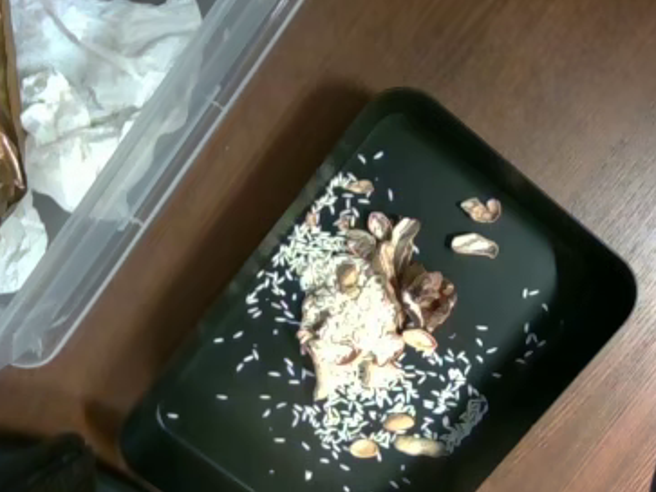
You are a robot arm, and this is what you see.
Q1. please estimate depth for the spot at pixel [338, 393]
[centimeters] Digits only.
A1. 37.0

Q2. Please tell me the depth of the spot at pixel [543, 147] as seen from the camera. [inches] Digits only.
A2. 13.7

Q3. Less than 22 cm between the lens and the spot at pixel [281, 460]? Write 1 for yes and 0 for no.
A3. 0

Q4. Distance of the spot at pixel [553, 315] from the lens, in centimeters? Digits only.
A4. 35.6

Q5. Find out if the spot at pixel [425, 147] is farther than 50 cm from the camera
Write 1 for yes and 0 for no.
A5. 0

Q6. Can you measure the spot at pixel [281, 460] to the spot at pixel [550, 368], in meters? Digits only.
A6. 0.182

